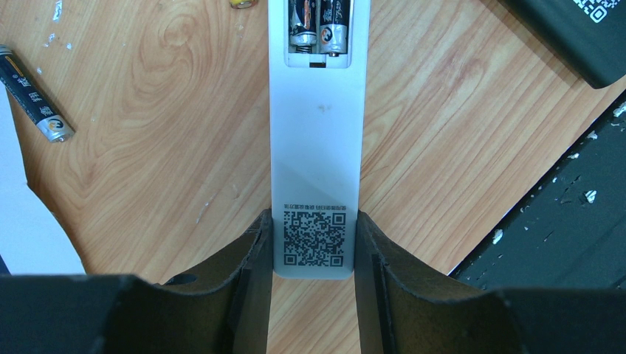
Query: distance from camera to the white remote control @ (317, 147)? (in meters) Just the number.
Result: 0.12
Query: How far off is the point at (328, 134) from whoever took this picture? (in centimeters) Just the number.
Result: 12
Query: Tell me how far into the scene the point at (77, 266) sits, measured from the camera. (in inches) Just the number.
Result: 6
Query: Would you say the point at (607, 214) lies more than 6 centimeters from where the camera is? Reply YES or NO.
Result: YES
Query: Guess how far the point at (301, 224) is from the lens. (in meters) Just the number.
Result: 0.13
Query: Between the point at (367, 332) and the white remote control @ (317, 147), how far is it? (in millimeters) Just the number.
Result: 66
